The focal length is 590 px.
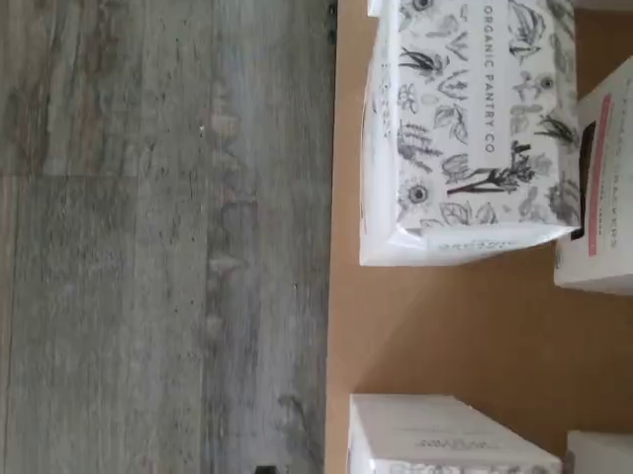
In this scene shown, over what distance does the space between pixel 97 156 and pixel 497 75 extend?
34.5 cm

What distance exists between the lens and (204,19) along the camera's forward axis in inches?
18.75

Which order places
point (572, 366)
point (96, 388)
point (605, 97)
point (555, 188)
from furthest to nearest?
1. point (96, 388)
2. point (572, 366)
3. point (605, 97)
4. point (555, 188)

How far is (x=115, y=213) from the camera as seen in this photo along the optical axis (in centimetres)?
45.7

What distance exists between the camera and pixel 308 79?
0.475 metres

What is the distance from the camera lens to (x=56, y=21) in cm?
47.2

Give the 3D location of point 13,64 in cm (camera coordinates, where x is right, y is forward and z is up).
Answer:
(-24.3, 46.7, 14.3)

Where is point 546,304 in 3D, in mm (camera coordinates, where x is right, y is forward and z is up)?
(142, 385, -36)

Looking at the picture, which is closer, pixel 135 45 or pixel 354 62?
pixel 354 62

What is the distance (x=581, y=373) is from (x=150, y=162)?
341 millimetres

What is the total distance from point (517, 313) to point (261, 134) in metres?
0.234

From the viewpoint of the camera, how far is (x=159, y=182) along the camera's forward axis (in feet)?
1.514

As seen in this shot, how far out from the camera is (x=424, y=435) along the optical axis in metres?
0.237

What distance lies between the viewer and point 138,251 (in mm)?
456

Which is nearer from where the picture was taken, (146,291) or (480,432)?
(480,432)

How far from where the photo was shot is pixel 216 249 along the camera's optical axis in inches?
18.05

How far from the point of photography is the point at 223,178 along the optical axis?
0.464 metres

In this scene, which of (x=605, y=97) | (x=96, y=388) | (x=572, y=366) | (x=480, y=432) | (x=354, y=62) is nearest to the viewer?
(x=480, y=432)

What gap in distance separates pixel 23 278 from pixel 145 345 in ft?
0.343

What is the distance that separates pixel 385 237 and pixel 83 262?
294mm

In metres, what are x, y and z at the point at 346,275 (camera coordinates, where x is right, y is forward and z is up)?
(0.014, 0.389, -0.018)

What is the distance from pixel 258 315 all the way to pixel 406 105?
0.275 meters

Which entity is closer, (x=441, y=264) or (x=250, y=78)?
(x=441, y=264)
